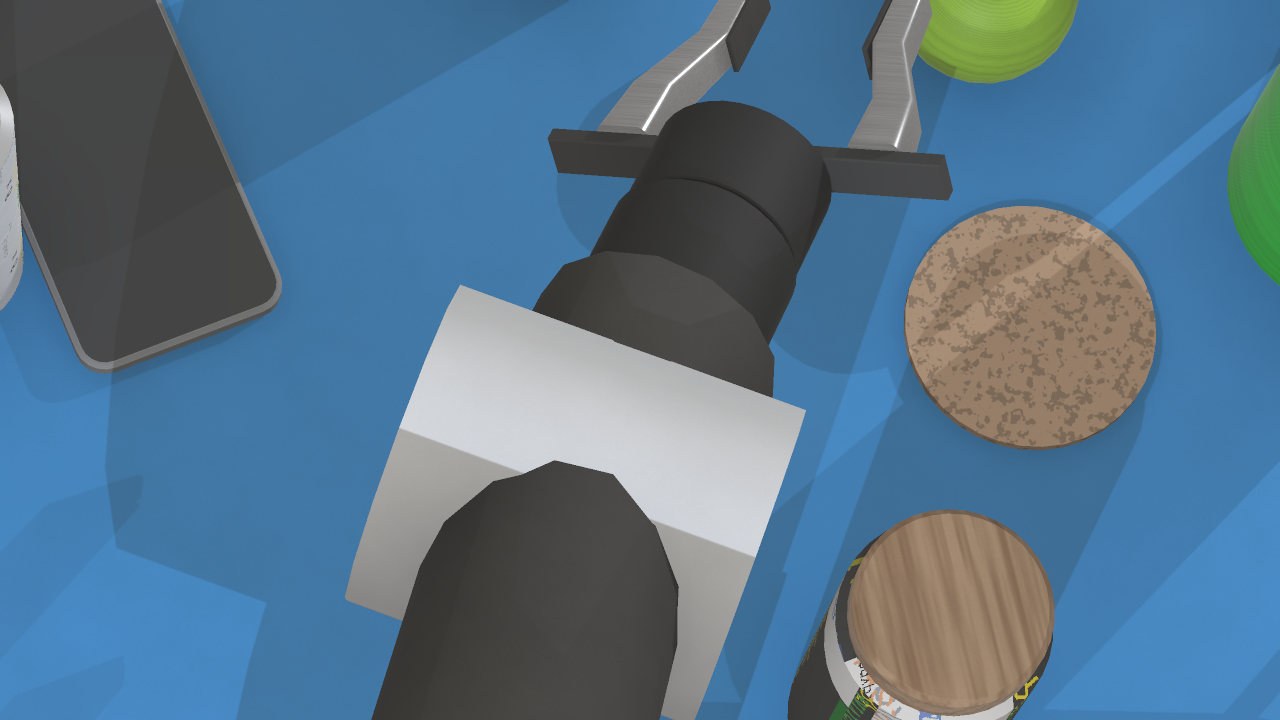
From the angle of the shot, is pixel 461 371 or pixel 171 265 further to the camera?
pixel 171 265

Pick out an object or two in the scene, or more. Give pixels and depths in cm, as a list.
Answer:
- jar (931, 626): 151.2 cm

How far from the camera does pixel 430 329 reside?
1681 millimetres

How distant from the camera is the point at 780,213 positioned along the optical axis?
1.516 m

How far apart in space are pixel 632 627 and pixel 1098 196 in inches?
16.01

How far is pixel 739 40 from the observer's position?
160.2cm

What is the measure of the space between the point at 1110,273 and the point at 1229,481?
0.083 m

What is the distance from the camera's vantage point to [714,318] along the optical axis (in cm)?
146.9

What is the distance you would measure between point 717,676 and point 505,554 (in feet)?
0.948

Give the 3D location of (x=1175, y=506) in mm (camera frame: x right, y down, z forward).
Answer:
(183, 50, 1686)

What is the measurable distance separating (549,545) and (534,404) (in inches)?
2.12

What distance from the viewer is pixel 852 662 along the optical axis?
1526mm

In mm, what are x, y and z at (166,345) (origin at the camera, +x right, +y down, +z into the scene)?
(-159, -5, 1662)

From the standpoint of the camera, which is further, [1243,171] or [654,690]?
[1243,171]

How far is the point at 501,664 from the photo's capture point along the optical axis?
1332 millimetres

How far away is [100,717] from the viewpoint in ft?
5.342

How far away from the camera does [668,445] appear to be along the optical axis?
141.5 cm

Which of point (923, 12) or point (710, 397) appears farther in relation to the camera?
point (923, 12)
